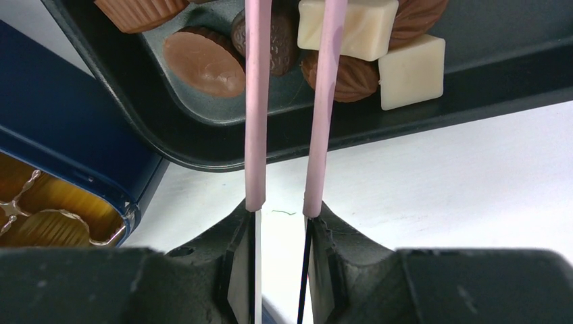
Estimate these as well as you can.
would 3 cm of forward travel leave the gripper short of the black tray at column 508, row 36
Yep
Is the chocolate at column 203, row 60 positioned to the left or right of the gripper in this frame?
Left
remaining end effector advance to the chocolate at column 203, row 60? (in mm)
30 mm
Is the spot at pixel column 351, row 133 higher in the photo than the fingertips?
Yep
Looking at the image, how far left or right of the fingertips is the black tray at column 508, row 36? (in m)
Right: 0.104 m
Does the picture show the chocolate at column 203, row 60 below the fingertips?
Nope
